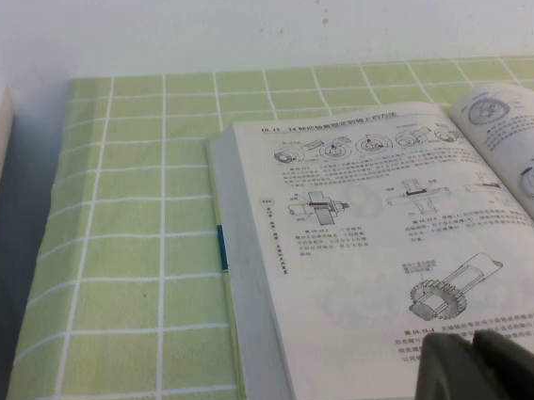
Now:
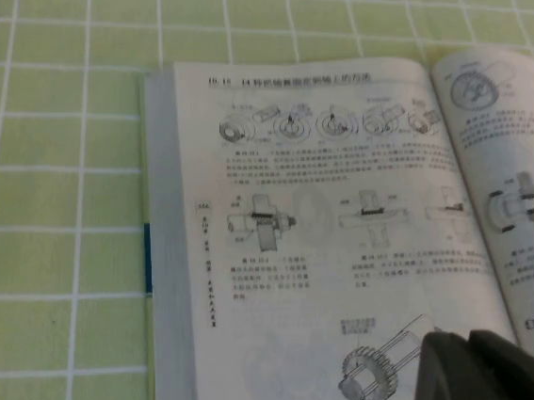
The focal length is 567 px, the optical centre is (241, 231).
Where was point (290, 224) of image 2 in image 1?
[344, 207]
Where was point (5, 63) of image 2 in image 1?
[101, 142]
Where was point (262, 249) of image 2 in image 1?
[321, 224]
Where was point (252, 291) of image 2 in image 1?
[317, 250]
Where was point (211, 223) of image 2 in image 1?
[274, 211]
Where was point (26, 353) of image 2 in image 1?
[123, 316]
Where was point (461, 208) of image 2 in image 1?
[497, 185]
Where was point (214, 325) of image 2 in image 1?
[285, 272]
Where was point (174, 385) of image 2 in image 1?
[255, 323]
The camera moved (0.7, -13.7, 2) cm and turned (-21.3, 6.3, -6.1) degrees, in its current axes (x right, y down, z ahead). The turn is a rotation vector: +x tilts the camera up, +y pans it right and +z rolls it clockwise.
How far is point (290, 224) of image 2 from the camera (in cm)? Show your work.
In image 1: (344, 207)
Lens distortion: small
Without the rotation = (344, 207) rotated by (21.3, -6.3, 6.1) degrees = (300, -7)
Disparity in y = -7 - 224 = -231 px
Pixels from centre = -7 - 231 = -238 px
Depth = (focal length * move down - pixels from centre * move ahead) / disparity = (567 * (-13.7) - (-238) * 2) / (-231) = (-7767.9 - (-476)) / (-231) = -7291.9 / (-231) = 31.6 cm
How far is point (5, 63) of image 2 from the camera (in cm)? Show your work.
In image 1: (101, 142)
Lens distortion: small
Without the rotation = (101, 142) rotated by (21.3, -6.3, 6.1) degrees = (30, -130)
Disparity in y = -130 - 63 = -193 px
Pixels from centre = -130 - 231 = -361 px
Depth = (focal length * move down - pixels from centre * move ahead) / disparity = (567 * (-13.7) - (-361) * 2) / (-193) = (-7767.9 - (-722)) / (-193) = -7045.9 / (-193) = 36.5 cm
